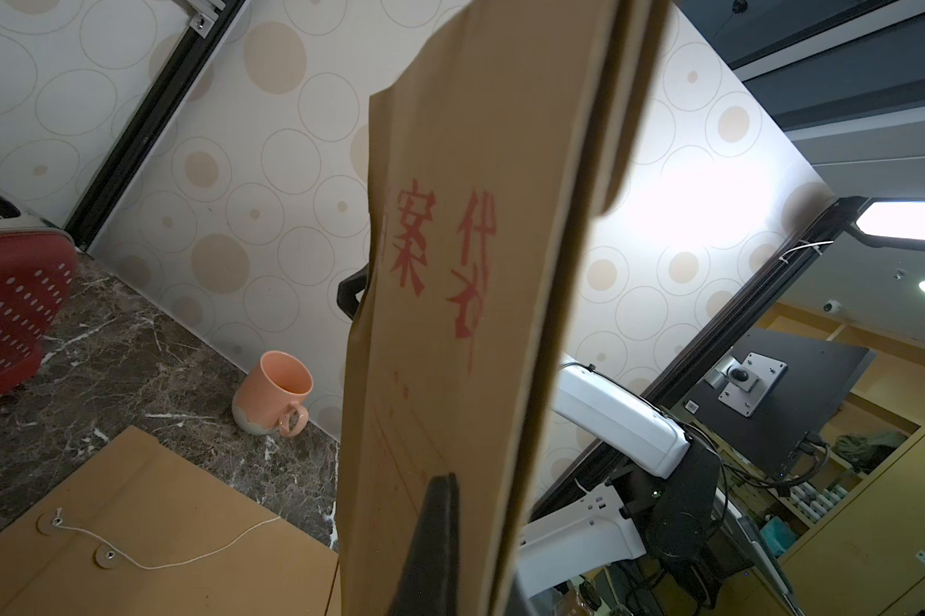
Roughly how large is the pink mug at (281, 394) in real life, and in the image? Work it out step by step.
Actual size ≈ 10.7 cm
Edge pixels: (237, 390), (308, 397)
Apparent size = √((308 - 237)² + (397 - 390)²) = 71 px
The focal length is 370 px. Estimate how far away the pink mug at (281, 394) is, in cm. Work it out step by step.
Depth = focal length · actual size / apparent size = 370 · 10.7 / 71 = 55.8 cm
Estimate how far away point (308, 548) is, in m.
0.495
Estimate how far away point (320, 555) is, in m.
0.499
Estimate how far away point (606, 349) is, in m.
0.751
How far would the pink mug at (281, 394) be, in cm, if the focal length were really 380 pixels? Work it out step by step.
Depth = focal length · actual size / apparent size = 380 · 10.7 / 71 = 57.3 cm
